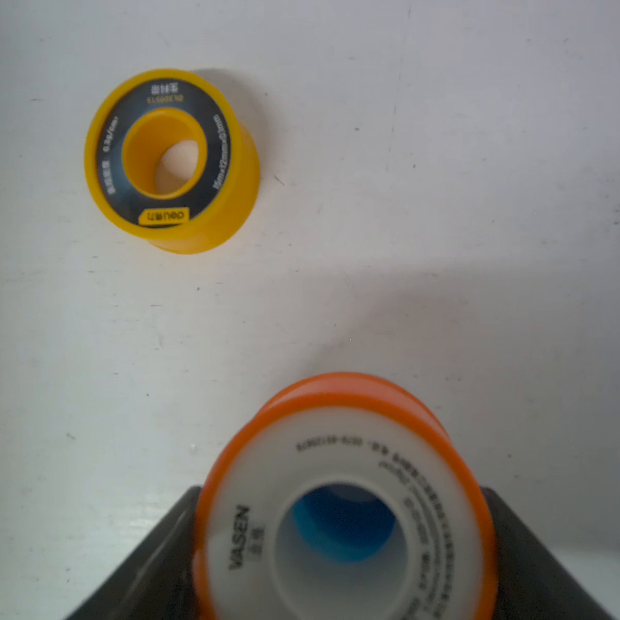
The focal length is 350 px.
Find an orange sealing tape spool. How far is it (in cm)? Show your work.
Position in the image: (344, 446)
Opposite edges: (200, 496), (483, 496)
Apparent size = 483 − 200 = 283 px
Actual size ≈ 5.9 cm
Depth = focal length × actual size / apparent size = 350 × 5.9 / 283 = 7.3 cm
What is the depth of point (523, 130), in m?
0.127
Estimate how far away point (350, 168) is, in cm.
13.0
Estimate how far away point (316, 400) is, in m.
0.071
